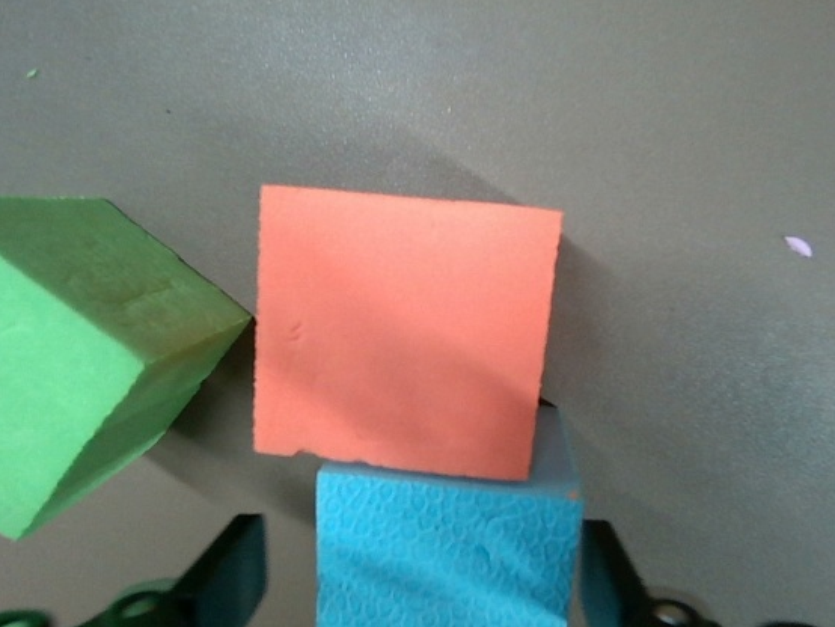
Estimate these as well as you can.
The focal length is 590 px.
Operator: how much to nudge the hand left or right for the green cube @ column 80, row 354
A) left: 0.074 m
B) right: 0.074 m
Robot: A
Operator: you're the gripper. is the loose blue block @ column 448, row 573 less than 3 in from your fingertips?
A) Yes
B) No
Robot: A
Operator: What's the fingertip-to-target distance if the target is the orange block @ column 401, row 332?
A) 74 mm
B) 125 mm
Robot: A
